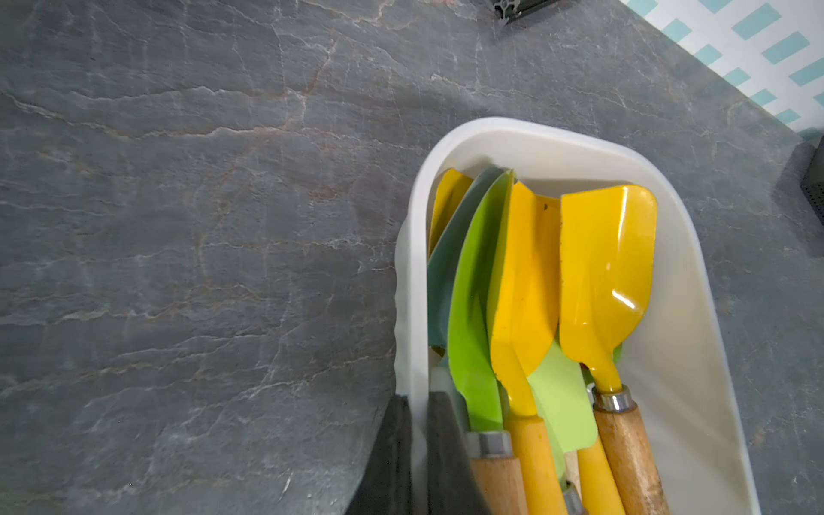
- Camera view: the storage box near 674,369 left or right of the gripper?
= right
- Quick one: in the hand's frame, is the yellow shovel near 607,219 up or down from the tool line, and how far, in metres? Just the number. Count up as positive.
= 0.032
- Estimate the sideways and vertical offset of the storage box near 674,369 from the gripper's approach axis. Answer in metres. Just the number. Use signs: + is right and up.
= 0.153, -0.046
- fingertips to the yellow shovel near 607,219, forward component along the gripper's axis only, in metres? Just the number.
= 0.084
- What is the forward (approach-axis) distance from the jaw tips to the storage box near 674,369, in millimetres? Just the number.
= 59
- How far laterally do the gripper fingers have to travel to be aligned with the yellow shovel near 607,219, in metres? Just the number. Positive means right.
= 0.105
